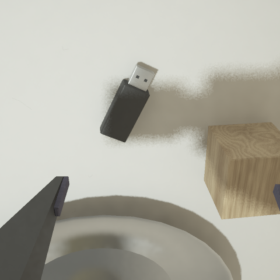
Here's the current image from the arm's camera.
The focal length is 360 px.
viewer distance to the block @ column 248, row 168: 8.0 in.
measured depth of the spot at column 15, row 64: 8.1 in.
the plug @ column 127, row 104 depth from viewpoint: 8.4 in.
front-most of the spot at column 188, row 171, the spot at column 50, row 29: The spot at column 50, row 29.
